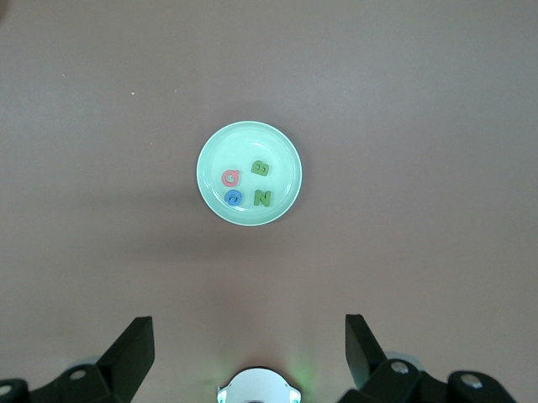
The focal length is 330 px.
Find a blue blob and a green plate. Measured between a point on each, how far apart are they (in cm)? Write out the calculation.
Blue blob: at (234, 196), depth: about 63.7 cm
Green plate: at (249, 171), depth: about 63.1 cm
Gap across the image: about 5.7 cm
Depth gap = 63.7 - 63.1 = 0.6 cm
Total distance = sqrt(gap across the image^2 + depth gap^2) = sqrt(5.7^2 + 0.6^2) = 5.7 cm
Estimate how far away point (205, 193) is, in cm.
62.4
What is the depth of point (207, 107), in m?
0.611
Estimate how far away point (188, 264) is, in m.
0.677
